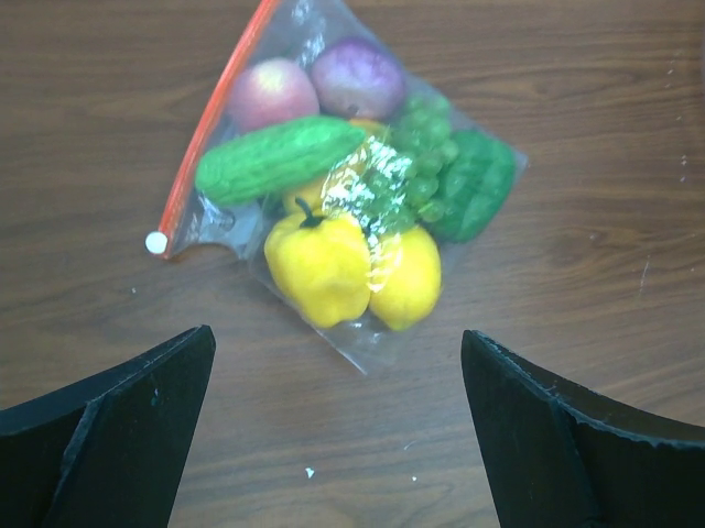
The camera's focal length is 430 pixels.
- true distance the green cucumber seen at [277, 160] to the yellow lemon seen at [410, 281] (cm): 12.7
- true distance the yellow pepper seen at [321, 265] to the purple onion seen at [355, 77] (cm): 14.8
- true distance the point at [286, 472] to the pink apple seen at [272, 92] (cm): 29.3
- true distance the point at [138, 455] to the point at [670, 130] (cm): 56.6
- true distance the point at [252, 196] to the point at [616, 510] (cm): 28.6
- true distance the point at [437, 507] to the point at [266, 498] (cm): 14.3
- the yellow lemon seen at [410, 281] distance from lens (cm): 31.6
